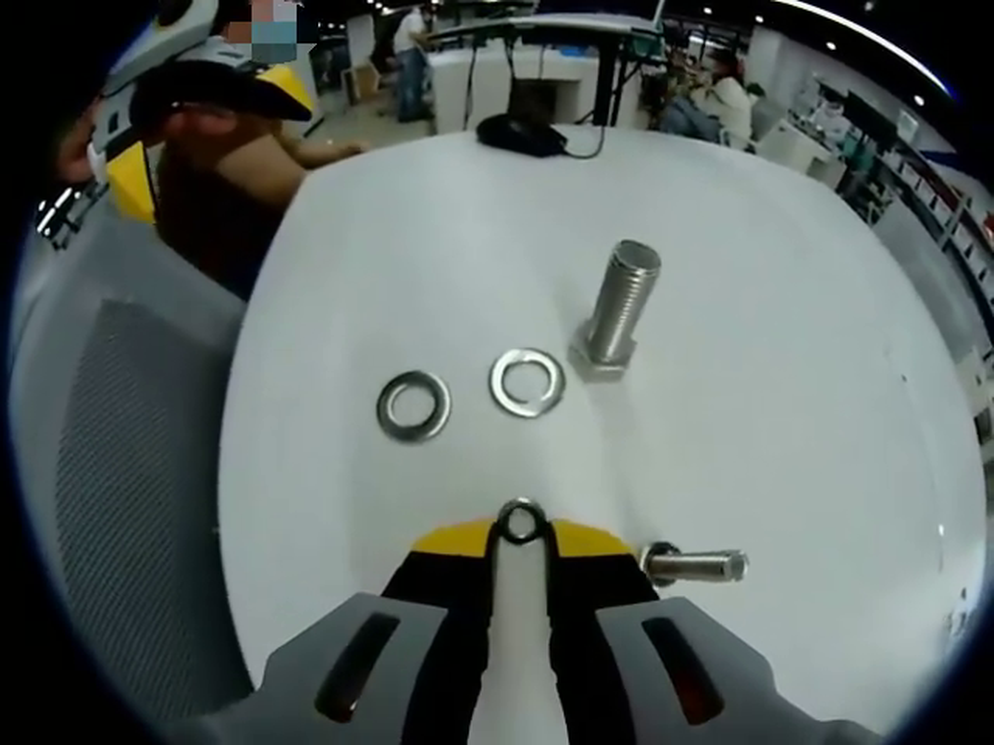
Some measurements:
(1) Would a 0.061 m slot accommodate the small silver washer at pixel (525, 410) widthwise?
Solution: yes
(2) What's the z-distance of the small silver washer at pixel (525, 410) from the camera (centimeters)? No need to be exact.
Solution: 15
